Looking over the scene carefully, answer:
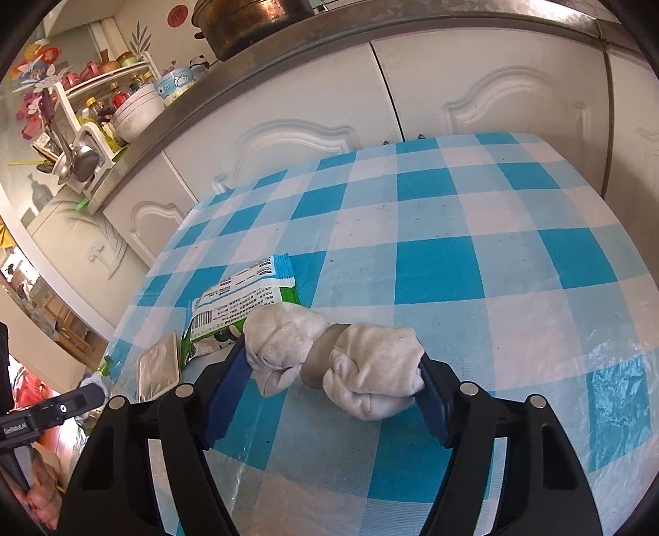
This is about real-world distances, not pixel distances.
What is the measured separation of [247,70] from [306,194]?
201mm

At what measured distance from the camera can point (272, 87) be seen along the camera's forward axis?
29.4cm

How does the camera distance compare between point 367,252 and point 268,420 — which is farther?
point 367,252

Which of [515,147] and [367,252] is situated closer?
[367,252]

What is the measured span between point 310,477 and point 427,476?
5.7cm

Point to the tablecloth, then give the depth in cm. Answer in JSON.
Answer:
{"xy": [453, 247], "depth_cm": 16.5}

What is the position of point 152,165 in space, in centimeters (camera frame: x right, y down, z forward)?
(-37.2, -21.9, 41.0)

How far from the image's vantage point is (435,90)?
261 millimetres

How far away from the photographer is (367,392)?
92mm

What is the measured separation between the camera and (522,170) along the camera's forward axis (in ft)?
0.636

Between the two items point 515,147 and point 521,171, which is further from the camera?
point 515,147

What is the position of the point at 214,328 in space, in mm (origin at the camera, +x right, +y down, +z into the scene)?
(-86, 45, 174)

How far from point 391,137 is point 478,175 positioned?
16.4cm

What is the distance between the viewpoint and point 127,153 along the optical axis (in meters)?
0.365

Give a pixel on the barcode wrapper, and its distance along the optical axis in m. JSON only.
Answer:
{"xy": [241, 301], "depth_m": 0.187}

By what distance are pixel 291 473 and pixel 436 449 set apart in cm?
7.4

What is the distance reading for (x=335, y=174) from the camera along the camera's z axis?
309 millimetres

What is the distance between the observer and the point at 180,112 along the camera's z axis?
305 millimetres

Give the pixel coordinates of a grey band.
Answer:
(319, 358)

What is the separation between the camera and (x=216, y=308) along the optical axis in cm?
18.7
